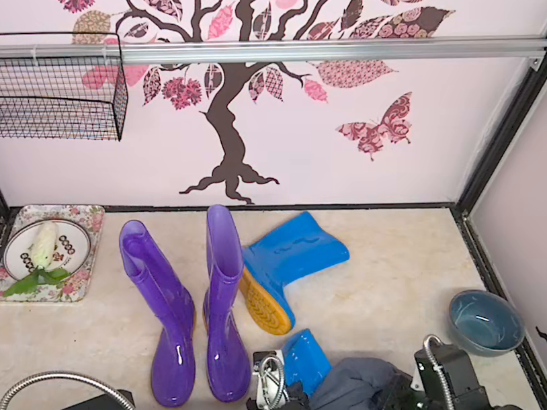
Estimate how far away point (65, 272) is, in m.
1.082
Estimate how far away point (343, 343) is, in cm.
98.3
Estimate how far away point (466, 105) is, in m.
1.089
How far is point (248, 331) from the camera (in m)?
1.014
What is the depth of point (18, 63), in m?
0.930
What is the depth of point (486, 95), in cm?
107.2
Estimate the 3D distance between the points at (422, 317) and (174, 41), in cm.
76.1
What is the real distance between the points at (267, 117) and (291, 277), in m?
0.361
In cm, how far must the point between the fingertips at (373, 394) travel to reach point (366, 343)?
17.4
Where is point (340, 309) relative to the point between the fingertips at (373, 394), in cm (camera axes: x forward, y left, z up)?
22.3, -0.1, 12.0
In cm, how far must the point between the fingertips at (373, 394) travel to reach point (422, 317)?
28.9
